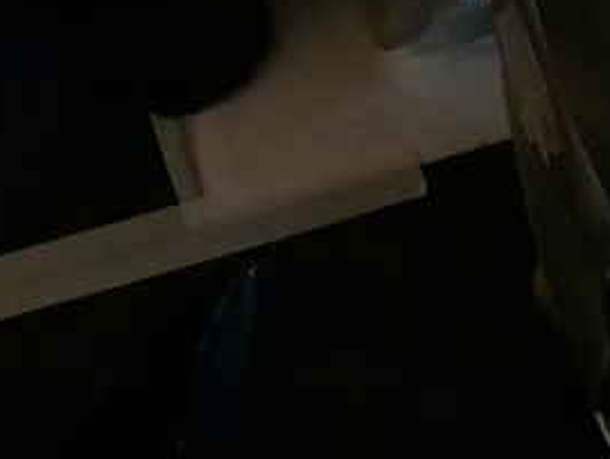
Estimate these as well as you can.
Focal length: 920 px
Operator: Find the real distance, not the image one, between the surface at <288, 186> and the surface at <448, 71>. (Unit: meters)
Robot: about 0.104 meters
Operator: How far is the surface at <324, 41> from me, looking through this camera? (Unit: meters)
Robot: about 0.484 meters
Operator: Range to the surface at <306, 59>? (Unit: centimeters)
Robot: about 48.5 centimeters
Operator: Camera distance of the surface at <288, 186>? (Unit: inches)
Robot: about 19.3 inches
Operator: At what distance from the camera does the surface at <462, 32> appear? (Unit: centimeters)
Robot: about 47.6 centimeters
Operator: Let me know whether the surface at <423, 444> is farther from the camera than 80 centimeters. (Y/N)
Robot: N
